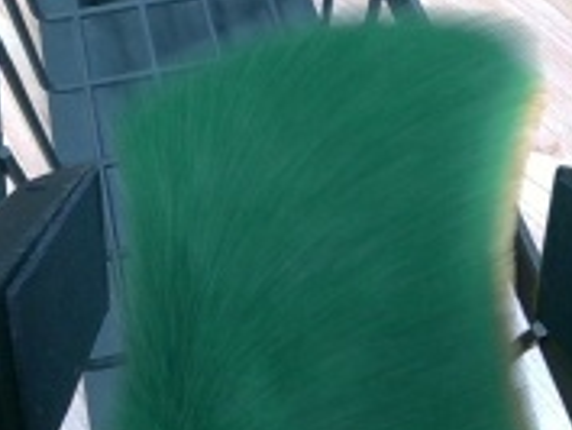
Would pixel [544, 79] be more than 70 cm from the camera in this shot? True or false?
False.
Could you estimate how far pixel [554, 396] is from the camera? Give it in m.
0.213
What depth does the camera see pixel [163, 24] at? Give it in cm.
23.8
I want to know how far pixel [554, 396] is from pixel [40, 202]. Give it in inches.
7.0
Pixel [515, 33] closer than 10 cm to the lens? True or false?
False.
